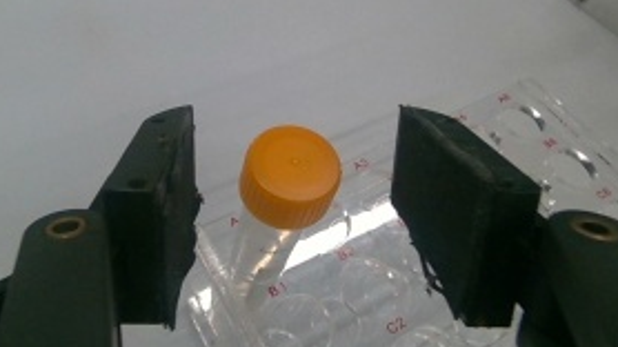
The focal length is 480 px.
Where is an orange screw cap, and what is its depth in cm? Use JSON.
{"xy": [290, 176], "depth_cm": 10.1}
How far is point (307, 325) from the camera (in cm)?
13.4
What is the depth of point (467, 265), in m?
0.08
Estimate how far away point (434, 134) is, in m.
0.09
